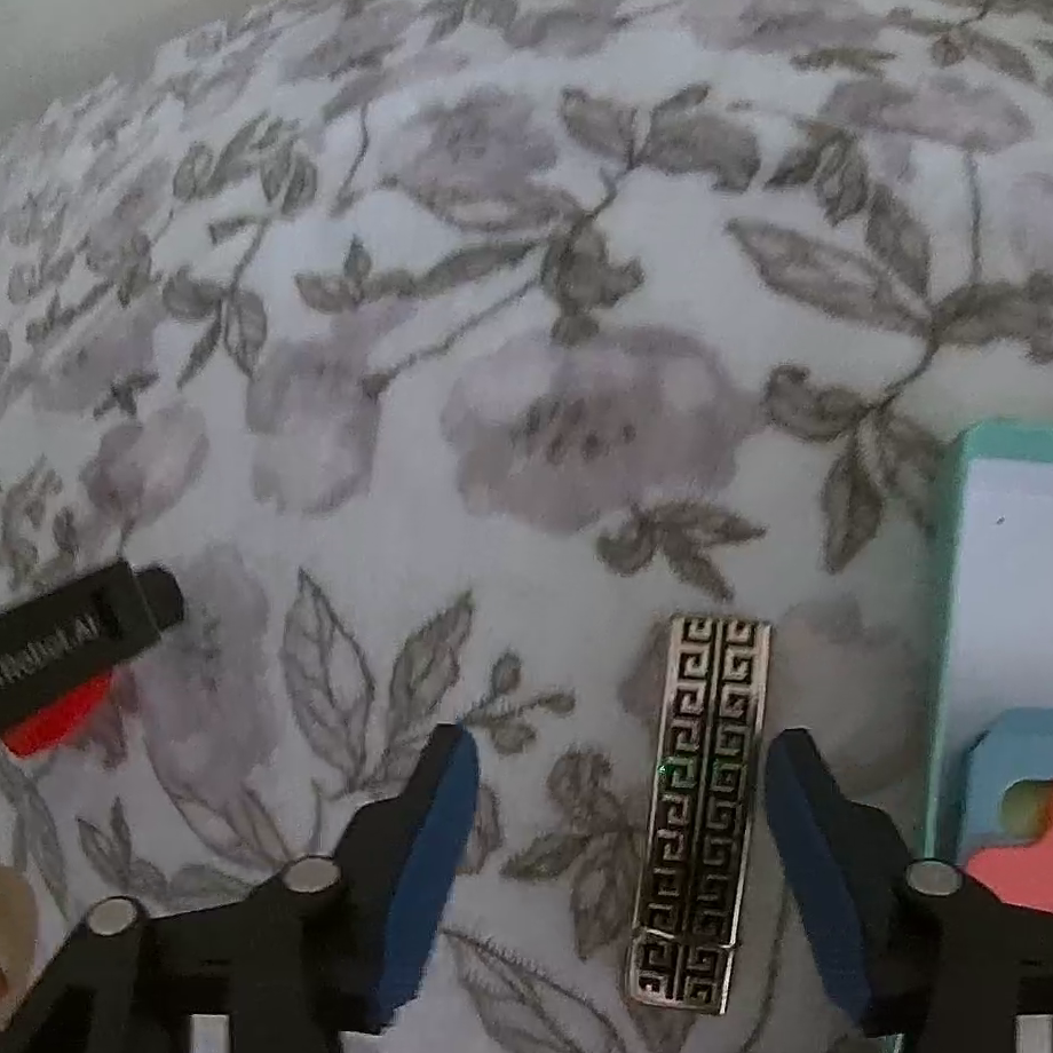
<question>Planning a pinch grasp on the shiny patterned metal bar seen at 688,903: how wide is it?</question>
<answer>About 1.9 cm</answer>
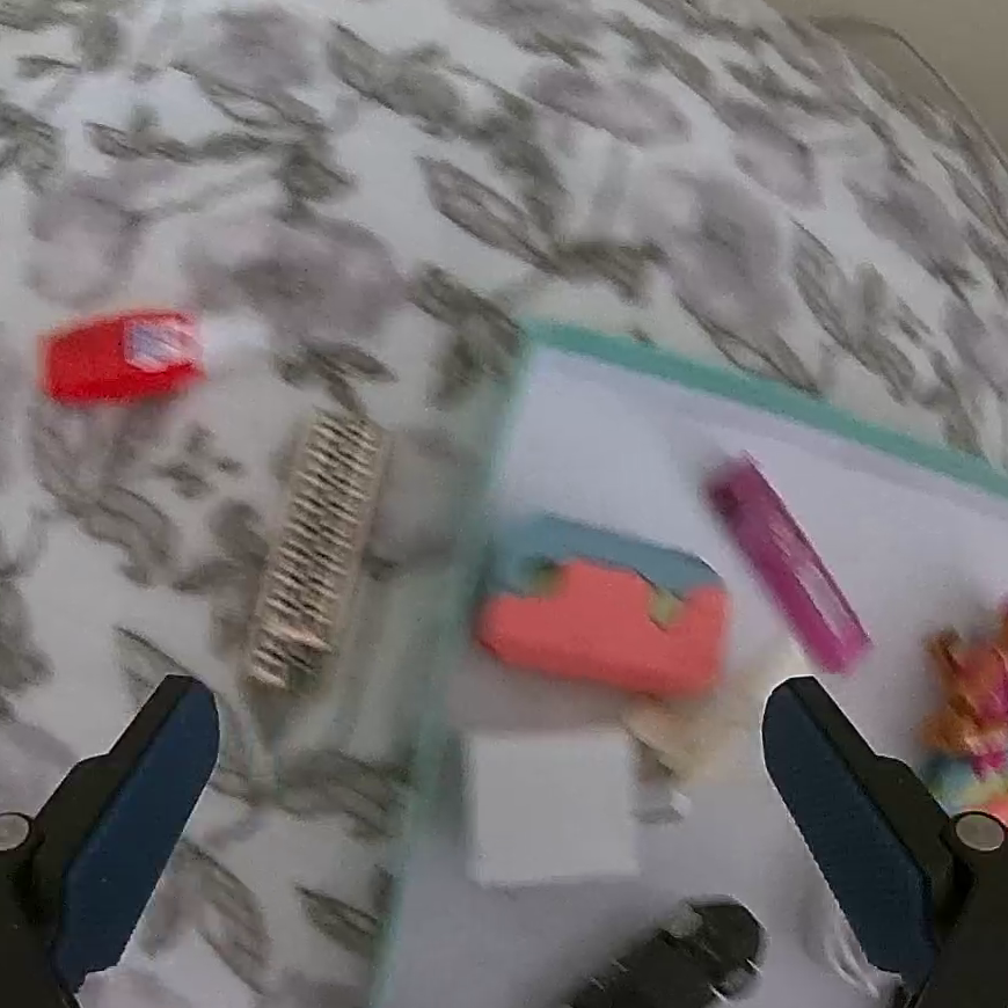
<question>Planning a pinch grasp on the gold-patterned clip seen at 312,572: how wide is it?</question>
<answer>About 2.6 cm</answer>
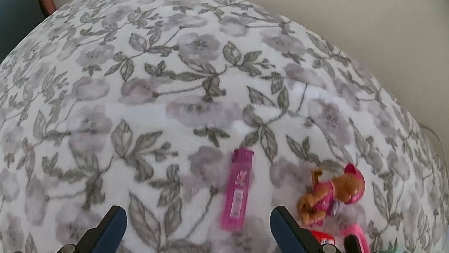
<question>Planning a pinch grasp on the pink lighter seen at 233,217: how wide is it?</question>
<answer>About 2.1 cm</answer>
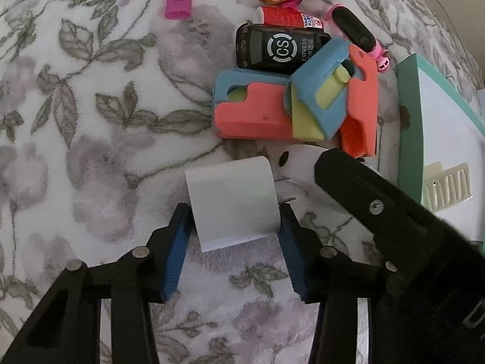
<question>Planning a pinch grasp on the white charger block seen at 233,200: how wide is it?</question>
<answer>About 4.0 cm</answer>
